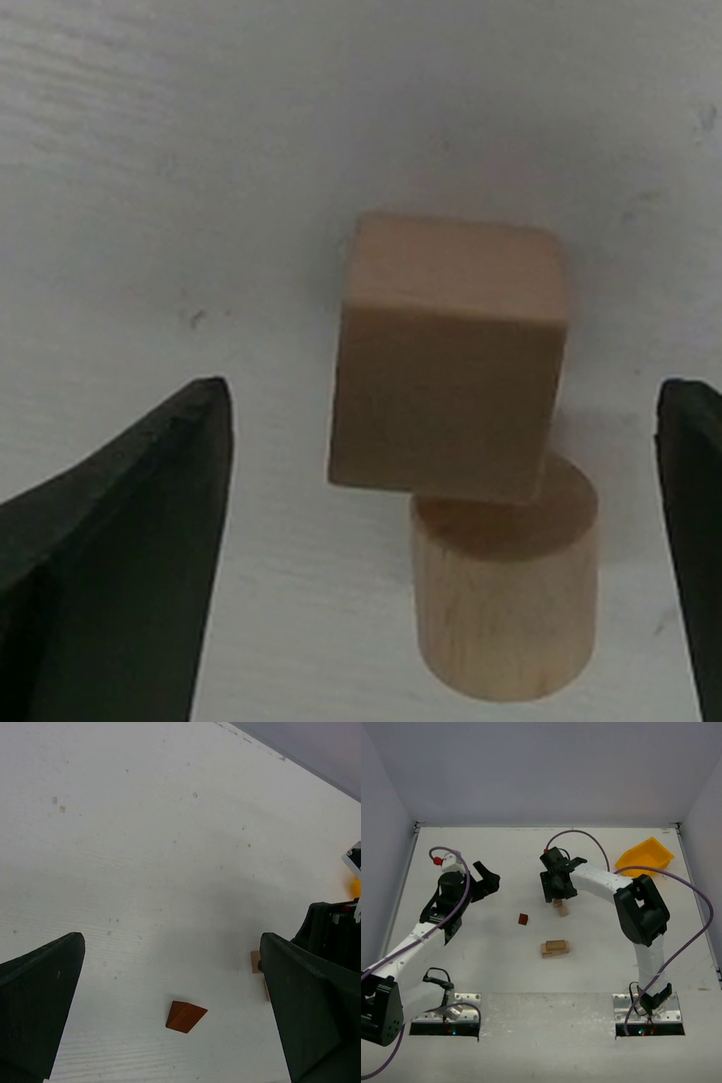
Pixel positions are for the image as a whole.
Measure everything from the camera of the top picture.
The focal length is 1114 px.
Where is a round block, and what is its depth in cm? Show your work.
Position in the image: (506, 599)
Edges: (416, 576), (599, 576)
Span in pixels = 599 - 416 = 183 px
True span: about 2.8 cm
Depth = focal length * true span / span in pixels = 1114 * 2.8 / 183 = 17.0 cm
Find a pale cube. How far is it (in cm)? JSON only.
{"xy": [446, 354], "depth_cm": 14.3}
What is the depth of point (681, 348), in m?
0.178
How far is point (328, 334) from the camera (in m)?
0.177
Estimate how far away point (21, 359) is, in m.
0.180
